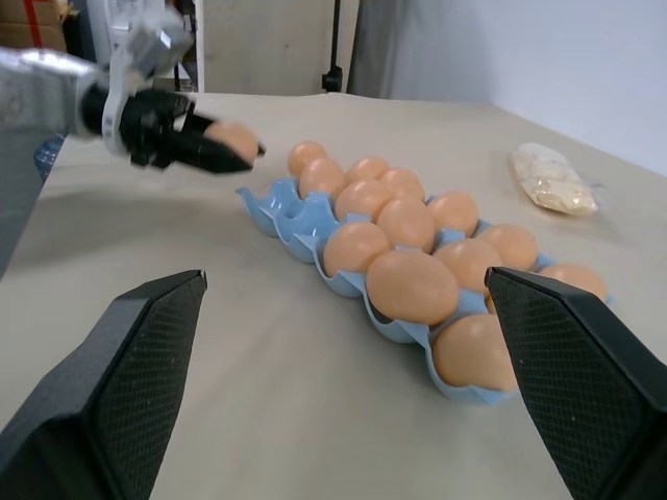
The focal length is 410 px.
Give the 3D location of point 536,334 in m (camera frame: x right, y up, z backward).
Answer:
(0.041, -0.017, -0.082)

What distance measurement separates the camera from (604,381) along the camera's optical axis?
2.48 inches

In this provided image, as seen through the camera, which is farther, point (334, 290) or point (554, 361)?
point (334, 290)

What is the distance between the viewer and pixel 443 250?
0.265m

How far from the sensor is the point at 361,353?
235 millimetres

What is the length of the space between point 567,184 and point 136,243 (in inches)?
16.61

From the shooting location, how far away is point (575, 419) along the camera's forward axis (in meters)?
0.070

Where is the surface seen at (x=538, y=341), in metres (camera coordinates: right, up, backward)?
(0.041, -0.018, -0.081)

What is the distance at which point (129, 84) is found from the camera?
30.4 centimetres

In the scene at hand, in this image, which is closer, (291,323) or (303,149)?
(291,323)

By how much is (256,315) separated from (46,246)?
163 mm

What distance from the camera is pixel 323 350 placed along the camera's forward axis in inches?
9.23

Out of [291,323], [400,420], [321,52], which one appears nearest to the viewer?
[400,420]

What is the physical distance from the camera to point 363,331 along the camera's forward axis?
0.825ft

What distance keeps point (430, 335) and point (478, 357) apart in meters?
0.028

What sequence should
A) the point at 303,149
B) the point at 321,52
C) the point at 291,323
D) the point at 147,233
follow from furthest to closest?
1. the point at 321,52
2. the point at 303,149
3. the point at 147,233
4. the point at 291,323

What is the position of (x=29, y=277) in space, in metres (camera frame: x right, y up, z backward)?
(-0.189, -0.019, -0.257)

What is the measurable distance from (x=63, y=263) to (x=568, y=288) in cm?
29.7

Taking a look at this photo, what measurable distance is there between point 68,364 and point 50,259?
0.260 meters

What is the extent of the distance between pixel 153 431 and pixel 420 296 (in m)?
0.167

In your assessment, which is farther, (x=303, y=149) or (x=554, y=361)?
(x=303, y=149)

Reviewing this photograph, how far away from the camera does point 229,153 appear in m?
0.317

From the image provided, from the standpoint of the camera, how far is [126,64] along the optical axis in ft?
0.968
